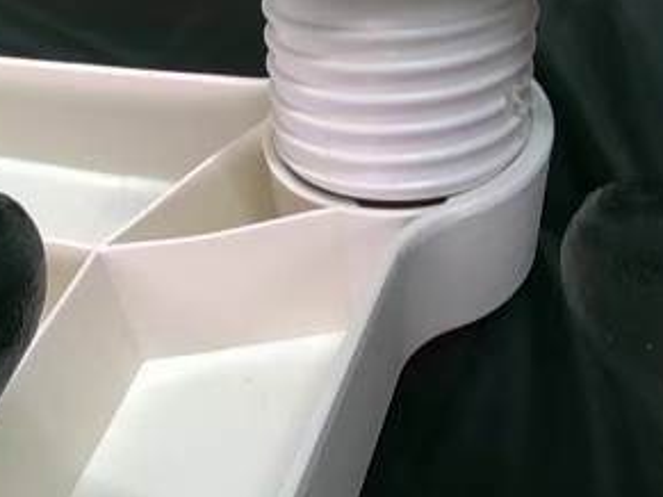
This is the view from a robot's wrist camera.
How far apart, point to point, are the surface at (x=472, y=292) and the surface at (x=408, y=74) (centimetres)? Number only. 4.4
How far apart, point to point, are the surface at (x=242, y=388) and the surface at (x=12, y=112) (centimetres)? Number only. 9.9
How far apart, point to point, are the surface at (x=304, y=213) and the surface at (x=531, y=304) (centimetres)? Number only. 4.8
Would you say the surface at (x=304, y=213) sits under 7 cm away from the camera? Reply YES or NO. NO
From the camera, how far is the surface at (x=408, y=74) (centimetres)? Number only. 14.7
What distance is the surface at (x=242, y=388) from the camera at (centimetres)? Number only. 15.8
